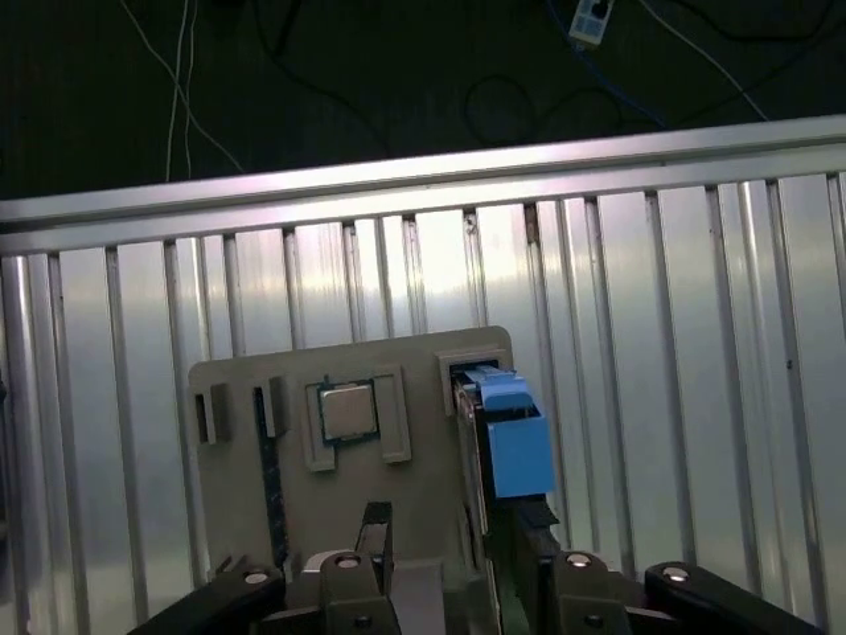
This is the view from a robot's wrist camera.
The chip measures 3.2 centimeters across.
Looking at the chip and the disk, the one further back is the chip.
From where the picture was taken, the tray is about 33.5 centimeters away.
